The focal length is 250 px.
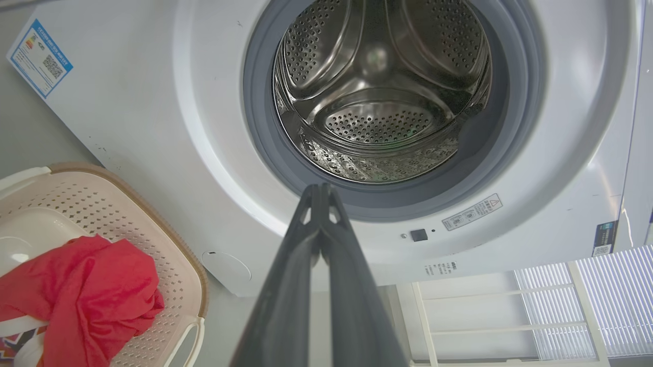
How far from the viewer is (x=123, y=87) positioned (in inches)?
13.01

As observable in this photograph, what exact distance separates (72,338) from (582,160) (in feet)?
2.08

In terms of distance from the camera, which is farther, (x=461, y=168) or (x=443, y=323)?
(x=443, y=323)

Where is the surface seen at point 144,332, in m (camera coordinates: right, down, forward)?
(-0.294, 0.255, 0.396)

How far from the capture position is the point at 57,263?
306 mm

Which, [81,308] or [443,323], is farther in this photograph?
[443,323]

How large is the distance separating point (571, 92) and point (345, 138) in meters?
0.56

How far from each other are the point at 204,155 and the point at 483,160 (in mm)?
384

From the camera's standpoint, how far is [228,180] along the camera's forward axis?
401 mm

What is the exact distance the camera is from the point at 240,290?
58.1 cm

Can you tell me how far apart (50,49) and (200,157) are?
0.802ft

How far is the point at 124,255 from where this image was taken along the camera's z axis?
0.35 metres

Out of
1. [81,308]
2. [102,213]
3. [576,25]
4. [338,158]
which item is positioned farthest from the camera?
[338,158]

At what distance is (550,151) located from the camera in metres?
0.29

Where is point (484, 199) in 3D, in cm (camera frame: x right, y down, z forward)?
(22.2, 3.2, 34.6)

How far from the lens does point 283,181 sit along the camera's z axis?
0.39m

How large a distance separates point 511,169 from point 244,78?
0.36 metres

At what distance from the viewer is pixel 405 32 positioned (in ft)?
1.88

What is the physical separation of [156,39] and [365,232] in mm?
390

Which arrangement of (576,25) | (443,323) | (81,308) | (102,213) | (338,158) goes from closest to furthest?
1. (576,25)
2. (81,308)
3. (102,213)
4. (338,158)
5. (443,323)

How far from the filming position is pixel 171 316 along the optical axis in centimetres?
40.5

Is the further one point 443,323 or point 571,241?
point 443,323

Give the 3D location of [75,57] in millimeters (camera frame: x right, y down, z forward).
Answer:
(-332, -159, 318)
